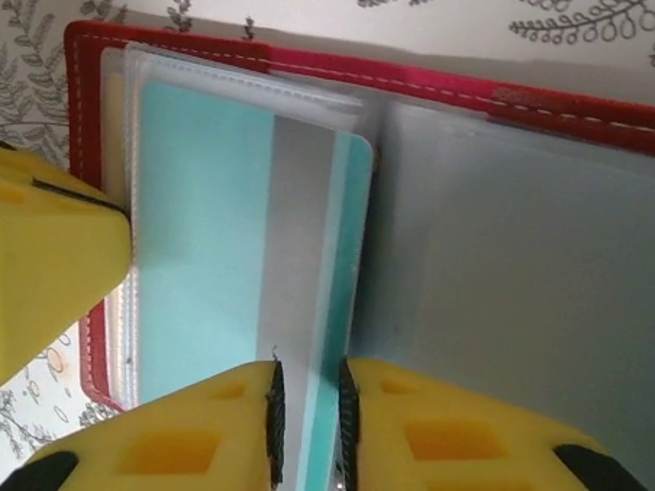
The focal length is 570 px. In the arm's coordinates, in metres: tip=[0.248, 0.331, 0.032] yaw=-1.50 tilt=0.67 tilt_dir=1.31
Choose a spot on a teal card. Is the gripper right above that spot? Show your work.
Teal card: at (222, 242)
Where the gripper would land: (346, 357)
Error right in the image ≈ -0.028 m
Error up in the image ≈ 0.016 m
Image right, in the arm's axes = (cos(yaw), sin(yaw)) = (cos(-1.50), sin(-1.50)) = (0.071, -0.997)
Image up, in the arm's axes = (-sin(yaw), cos(yaw)) = (0.997, 0.071)
Move = error right × image right + error up × image up = -0.028 × (0.071, -0.997) + 0.016 × (0.997, 0.071) = (0.014, 0.029) m
New position = tip + move = (0.248, 0.331) + (0.014, 0.029) = (0.262, 0.360) m
Length of the move = √(0.014² + 0.029²) = 0.032 m
Lined up (within 0.02 m)? 0.032 ≥ 0.02, so no
